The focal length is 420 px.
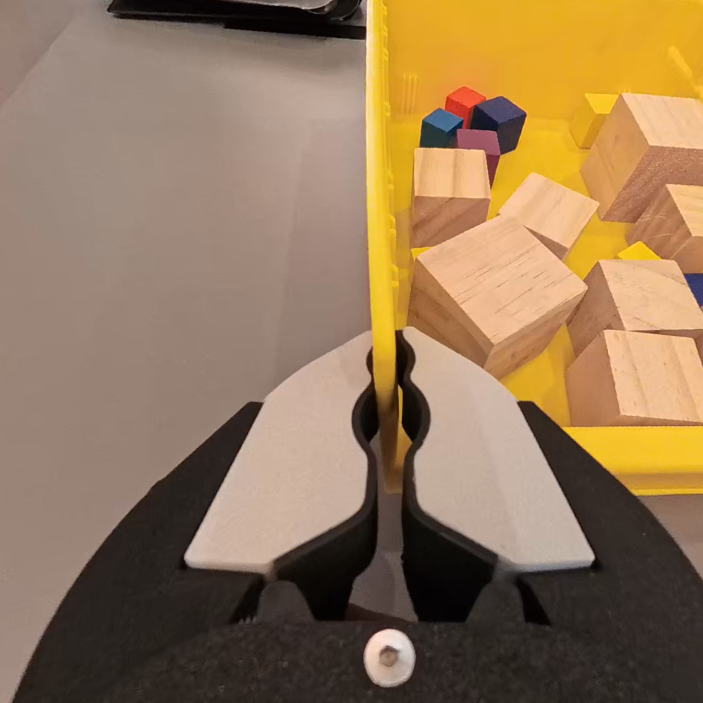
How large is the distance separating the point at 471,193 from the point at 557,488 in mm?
174

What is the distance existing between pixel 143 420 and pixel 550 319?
0.590 ft

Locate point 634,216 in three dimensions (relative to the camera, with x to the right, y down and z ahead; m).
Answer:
(0.175, -0.083, 0.245)

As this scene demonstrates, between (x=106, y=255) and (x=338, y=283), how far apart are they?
0.414ft

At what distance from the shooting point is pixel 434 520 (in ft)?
0.220

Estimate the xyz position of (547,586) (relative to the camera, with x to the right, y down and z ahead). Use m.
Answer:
(0.028, 0.034, 0.057)

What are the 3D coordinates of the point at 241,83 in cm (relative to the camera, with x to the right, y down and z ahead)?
(-8.0, -20.1, 33.5)

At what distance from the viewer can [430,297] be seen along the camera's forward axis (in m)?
0.174

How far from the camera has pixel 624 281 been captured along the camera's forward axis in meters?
0.177

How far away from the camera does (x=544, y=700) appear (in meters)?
0.042

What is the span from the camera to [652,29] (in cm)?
25.8

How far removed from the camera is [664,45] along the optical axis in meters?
0.262

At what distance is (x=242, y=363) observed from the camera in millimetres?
208

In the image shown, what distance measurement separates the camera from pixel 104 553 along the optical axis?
0.222ft

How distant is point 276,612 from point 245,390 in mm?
149

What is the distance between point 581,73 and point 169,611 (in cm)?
36.8

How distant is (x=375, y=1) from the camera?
0.616 feet
